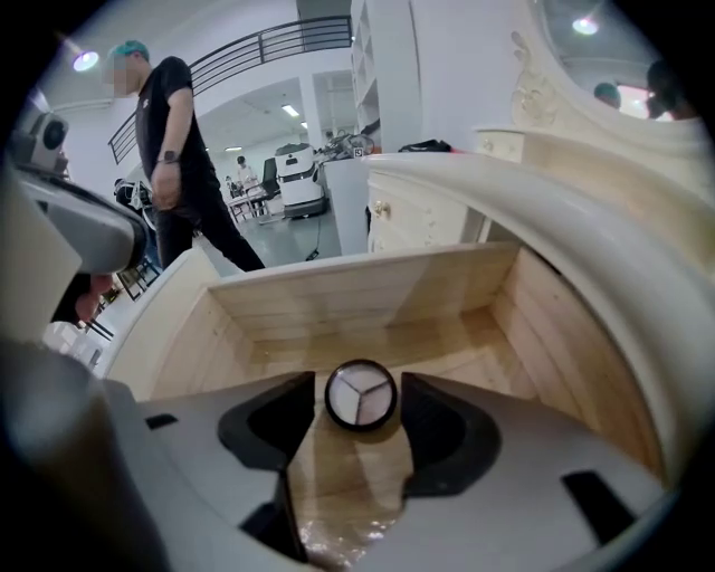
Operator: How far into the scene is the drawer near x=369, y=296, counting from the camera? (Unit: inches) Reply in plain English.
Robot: The range from the camera to the drawer near x=369, y=296 is 5.0 inches.
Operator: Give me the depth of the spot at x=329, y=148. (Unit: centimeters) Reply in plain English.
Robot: The estimated depth of the spot at x=329, y=148 from the camera is 99.8 centimeters.
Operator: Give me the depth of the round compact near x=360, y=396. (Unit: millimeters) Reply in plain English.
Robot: Along the camera's viewing axis, the round compact near x=360, y=396 is 89 millimeters out.
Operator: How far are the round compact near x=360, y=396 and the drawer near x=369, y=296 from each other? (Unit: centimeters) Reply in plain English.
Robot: distance from the round compact near x=360, y=396 to the drawer near x=369, y=296 is roughly 6.9 centimeters
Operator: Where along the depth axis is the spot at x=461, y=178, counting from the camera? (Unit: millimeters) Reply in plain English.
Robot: Measured from the camera, the spot at x=461, y=178 is 91 millimeters away.
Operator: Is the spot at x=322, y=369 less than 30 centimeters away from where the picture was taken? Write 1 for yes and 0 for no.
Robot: 1
